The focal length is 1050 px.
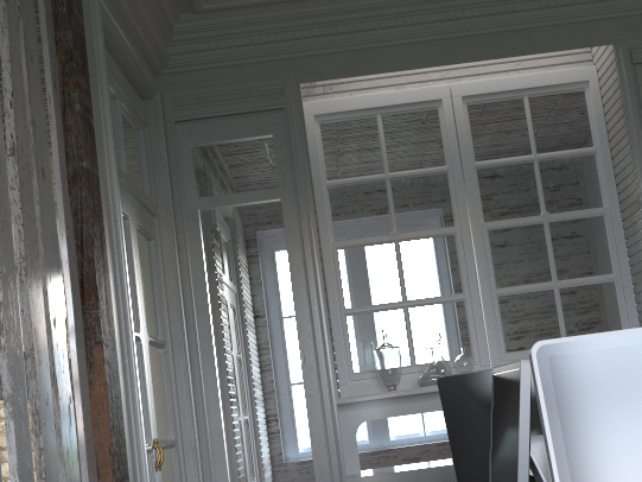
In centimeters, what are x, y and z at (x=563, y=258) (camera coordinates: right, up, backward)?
(118, -8, -507)

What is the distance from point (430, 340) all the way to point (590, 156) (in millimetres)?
1206

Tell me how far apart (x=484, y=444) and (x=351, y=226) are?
2189 mm

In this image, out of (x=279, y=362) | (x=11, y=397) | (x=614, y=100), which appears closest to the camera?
(x=11, y=397)

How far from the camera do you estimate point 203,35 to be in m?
4.81

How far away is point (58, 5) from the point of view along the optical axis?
3260 millimetres

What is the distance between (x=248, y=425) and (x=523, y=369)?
5.33 m

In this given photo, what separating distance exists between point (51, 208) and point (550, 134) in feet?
9.74

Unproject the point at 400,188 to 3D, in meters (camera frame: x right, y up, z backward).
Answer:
(0.39, 0.26, -5.14)

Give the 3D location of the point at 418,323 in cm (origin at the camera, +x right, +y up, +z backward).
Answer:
(47, -40, -504)

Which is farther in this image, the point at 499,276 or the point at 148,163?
the point at 499,276

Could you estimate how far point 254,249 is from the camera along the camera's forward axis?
857 cm

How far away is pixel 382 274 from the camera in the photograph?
16.7 feet

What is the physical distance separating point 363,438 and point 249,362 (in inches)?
52.3

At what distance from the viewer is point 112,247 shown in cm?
340

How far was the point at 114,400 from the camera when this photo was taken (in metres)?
3.15

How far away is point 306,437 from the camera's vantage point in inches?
333

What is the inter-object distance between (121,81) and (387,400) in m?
1.86

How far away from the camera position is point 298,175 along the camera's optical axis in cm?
478

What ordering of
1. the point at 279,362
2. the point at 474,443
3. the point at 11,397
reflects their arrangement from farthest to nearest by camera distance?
the point at 279,362
the point at 474,443
the point at 11,397

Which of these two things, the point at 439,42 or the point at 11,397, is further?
the point at 439,42

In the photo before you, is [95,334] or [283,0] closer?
[95,334]

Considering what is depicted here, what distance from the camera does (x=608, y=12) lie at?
190 inches
